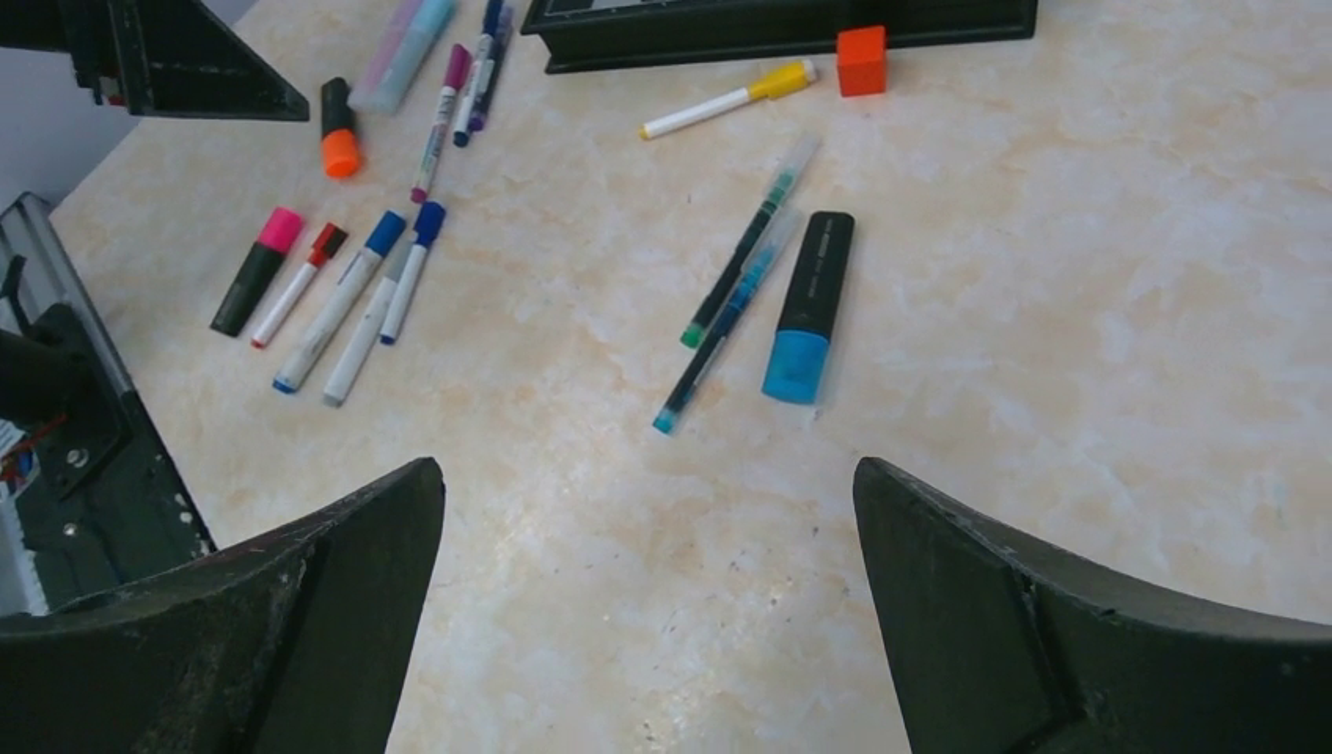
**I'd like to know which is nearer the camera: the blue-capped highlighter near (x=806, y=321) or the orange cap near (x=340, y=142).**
the blue-capped highlighter

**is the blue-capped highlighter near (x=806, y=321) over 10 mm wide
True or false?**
true

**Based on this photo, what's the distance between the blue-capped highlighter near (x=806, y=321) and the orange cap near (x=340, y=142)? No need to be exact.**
40 cm

